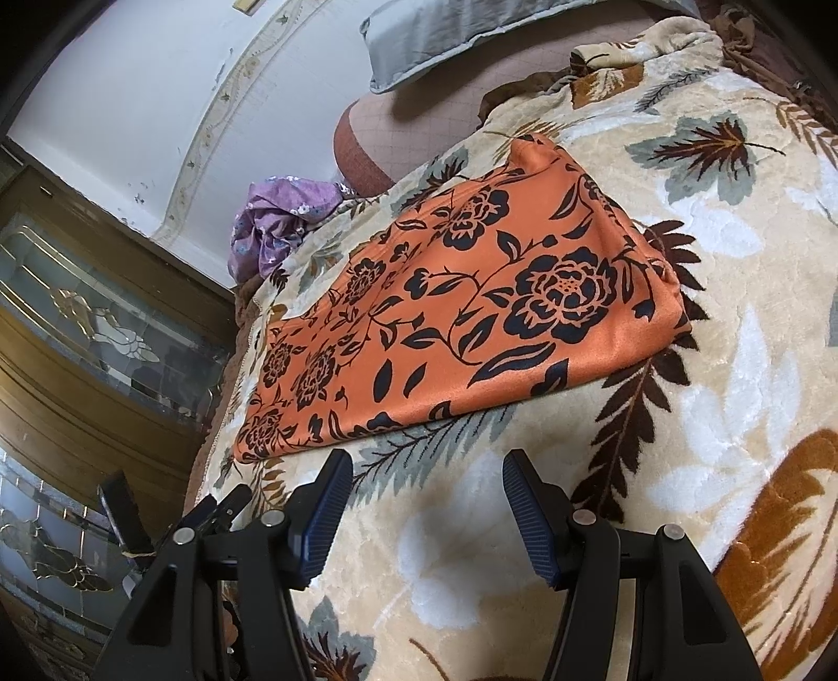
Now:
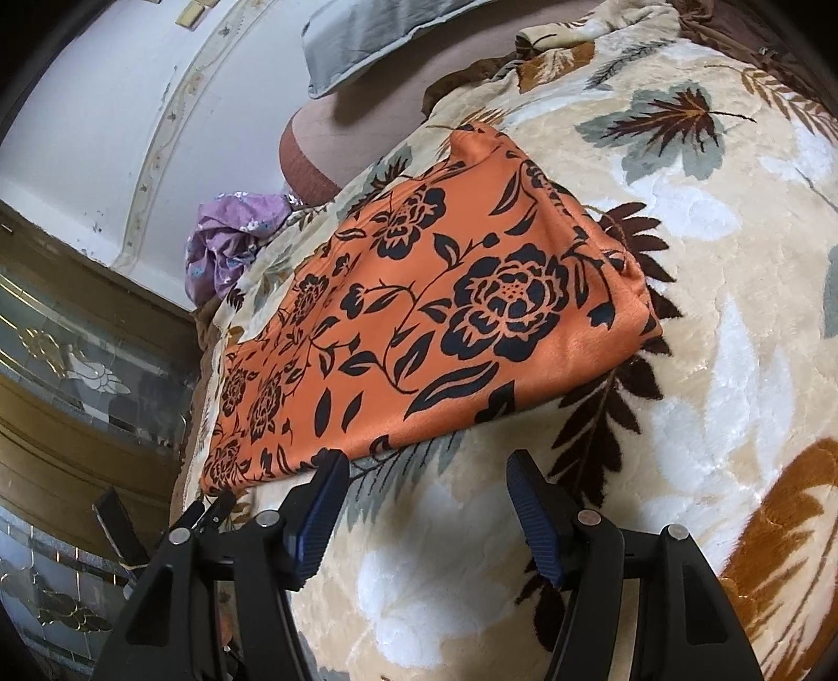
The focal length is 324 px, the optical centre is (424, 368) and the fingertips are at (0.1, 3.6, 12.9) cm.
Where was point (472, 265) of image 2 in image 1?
[532, 261]
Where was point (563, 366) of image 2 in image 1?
[610, 350]
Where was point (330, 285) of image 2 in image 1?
[387, 270]
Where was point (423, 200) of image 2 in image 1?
[487, 200]
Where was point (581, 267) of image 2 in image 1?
[629, 270]
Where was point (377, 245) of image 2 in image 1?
[443, 236]
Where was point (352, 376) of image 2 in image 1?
[415, 349]
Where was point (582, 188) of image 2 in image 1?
[630, 204]
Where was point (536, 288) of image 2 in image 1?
[588, 285]
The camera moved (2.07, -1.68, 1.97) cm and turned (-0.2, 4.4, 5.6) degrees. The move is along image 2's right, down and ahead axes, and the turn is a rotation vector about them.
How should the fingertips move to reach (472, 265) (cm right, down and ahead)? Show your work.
Match in image 1: (532, 261)
Lens distortion: too large to triangulate
Estimated depth ≈ 17.7 cm
Right of the camera ≈ 2.7 cm
Down from the camera ≈ -5.9 cm
Offset = (right, down, depth) − fingertips = (2.7, -5.9, 17.7) − (0.1, 3.6, 12.9) = (2.6, -9.5, 4.8) cm
Would the fingertips close on that exact spot? no
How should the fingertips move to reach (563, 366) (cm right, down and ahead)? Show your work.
Match in image 1: (610, 350)
Lens distortion: too large to triangulate
Estimated depth ≈ 12.4 cm
Right of the camera ≈ 5.7 cm
Down from the camera ≈ -0.1 cm
Offset = (right, down, depth) − fingertips = (5.7, -0.1, 12.4) − (0.1, 3.6, 12.9) = (5.6, -3.7, -0.5) cm
Would the fingertips close on that exact spot? no
